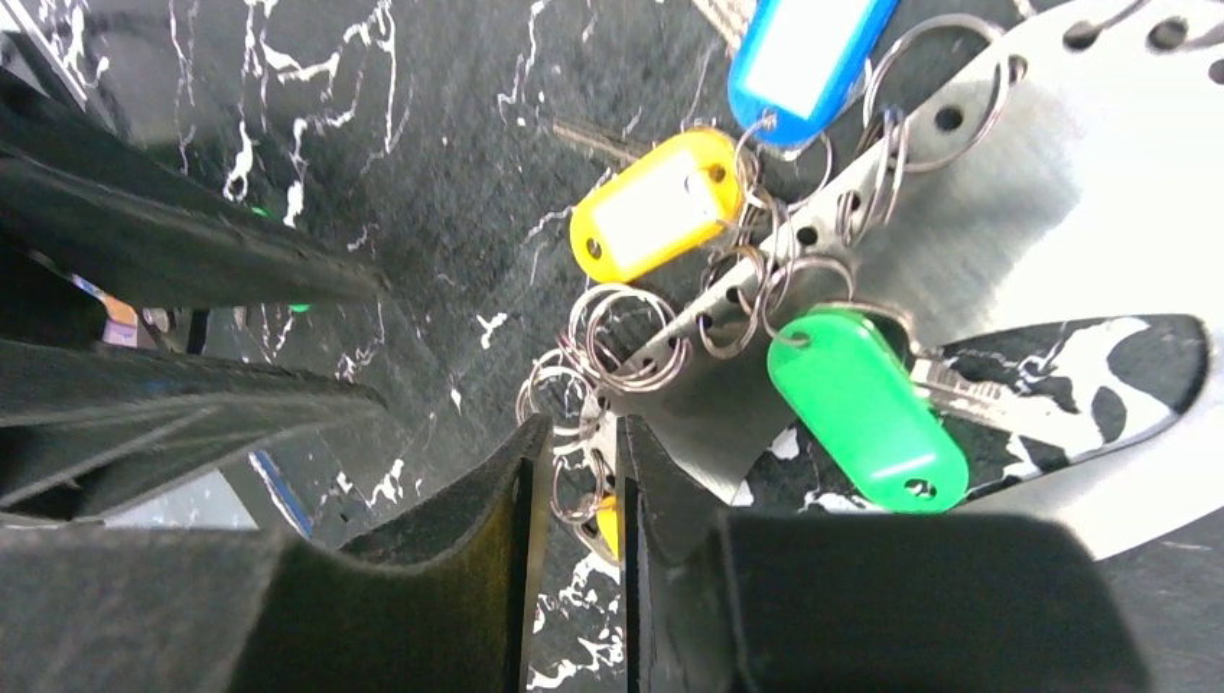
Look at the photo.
Which side edge of the image is the blue-tagged key seen at x=809, y=39 not close to, right or left?
=> left
Suppose a fan blew on the blue-tagged key seen at x=809, y=39 from the side that faces away from the centre of the picture. Which way would it get pushed, left or right?
=> left
If you crop this photo from the top edge downward, is the green key seen at x=839, y=376 the last of the two to be cut away, compared with the yellow-tagged key seen at x=651, y=215?
=> yes
If I nudge the yellow-tagged key seen at x=651, y=215 away from the green key seen at x=839, y=376, which way does it travel in the photo, right or left?
=> left
If the wrist rolled 180 degrees so the camera is upside down, would the yellow-tagged key seen at x=651, y=215 show up to the left or right of the green key seen at x=839, y=376?
=> right
